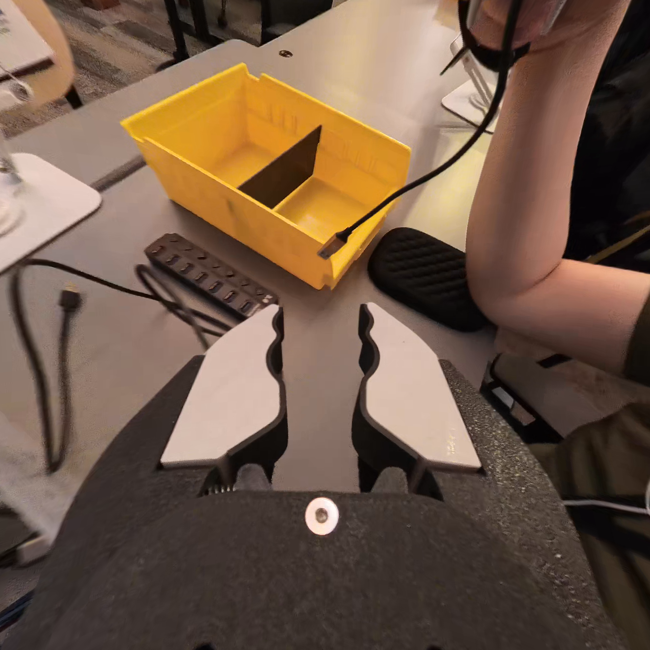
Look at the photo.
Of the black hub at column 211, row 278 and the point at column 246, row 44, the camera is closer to the black hub at column 211, row 278.
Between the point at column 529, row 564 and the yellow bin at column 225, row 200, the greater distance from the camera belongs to the yellow bin at column 225, row 200.
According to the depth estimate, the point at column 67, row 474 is 24.5 centimetres from the camera.
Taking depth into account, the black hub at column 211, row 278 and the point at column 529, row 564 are 34.4 centimetres apart.
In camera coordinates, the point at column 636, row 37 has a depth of 76.5 centimetres.
